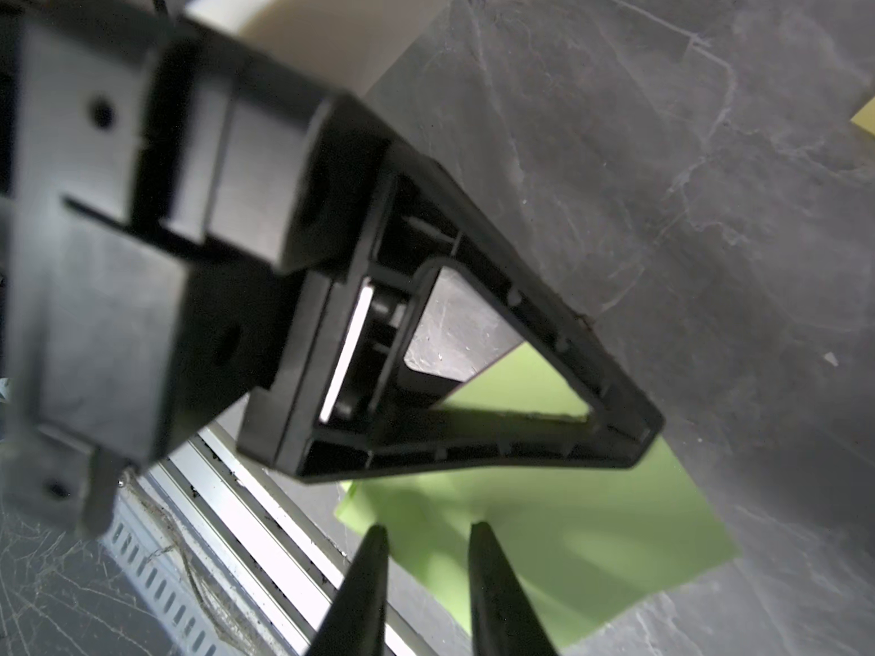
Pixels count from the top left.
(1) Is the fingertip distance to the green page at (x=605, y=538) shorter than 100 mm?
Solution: Yes
